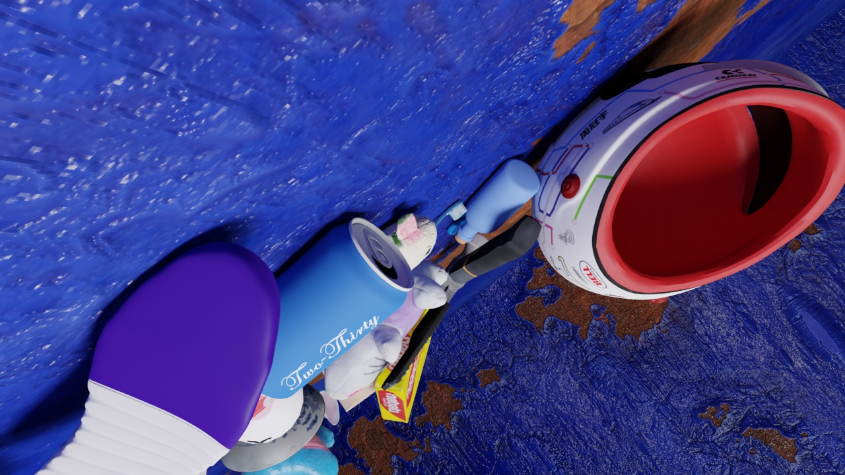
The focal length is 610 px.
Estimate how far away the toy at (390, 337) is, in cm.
79.9
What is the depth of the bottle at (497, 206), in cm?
70.2
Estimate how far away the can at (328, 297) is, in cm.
47.2
